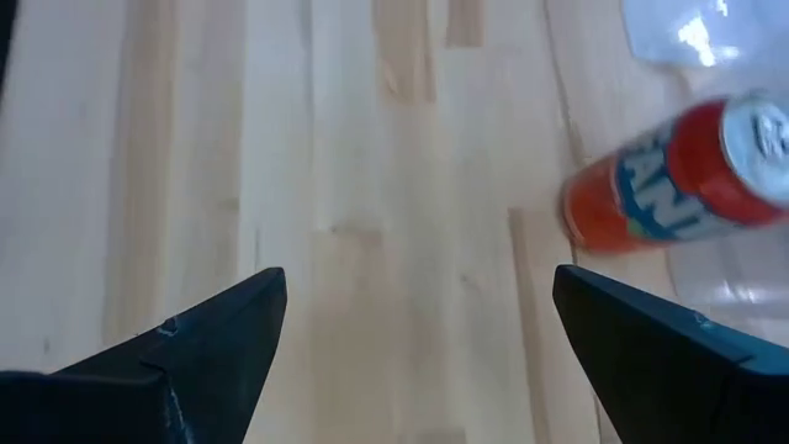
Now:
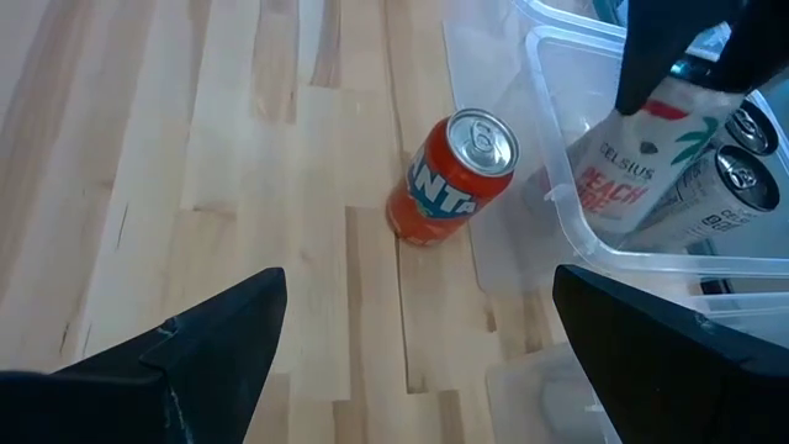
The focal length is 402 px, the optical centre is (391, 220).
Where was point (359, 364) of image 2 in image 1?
[541, 413]
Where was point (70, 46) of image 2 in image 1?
[163, 26]
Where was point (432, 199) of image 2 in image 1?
[664, 223]
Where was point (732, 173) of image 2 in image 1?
out of view
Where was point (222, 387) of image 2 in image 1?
on the gripper
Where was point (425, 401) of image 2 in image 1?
out of view
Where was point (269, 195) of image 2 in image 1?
[416, 203]
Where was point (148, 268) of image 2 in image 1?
[292, 309]
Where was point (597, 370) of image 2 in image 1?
on the gripper
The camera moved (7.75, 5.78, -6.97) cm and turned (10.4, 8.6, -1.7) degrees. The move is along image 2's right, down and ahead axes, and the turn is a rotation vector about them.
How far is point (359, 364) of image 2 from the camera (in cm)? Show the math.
In image 1: (541, 413)
Lens distortion: small
Without the rotation = (541, 413) rotated by (-10.4, -8.6, 1.7) degrees = (481, 505)
Shift in y = 505 - 364 = 141 px
Pixels from centre = 505 - 220 = 285 px
Depth = (focal length · move down - pixels from centre · move ahead) / shift = (402 · 5.78 - 285 · (-6.97)) / 141 = (2323.56 - (-1986.45)) / 141 = 4310.01 / 141 = 30.6 cm
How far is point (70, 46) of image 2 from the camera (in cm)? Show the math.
In image 1: (163, 26)
Lens distortion: small
Without the rotation = (163, 26) rotated by (-10.4, -8.6, 1.7) degrees = (101, 88)
Shift in y = 88 - 46 = 42 px
Pixels from centre = 88 - 220 = -132 px
Depth = (focal length · move down - pixels from centre · move ahead) / shift = (402 · 5.78 - (-132) · (-6.97)) / 42 = (2323.56 - 920.04) / 42 = 1403.52 / 42 = 33.4 cm
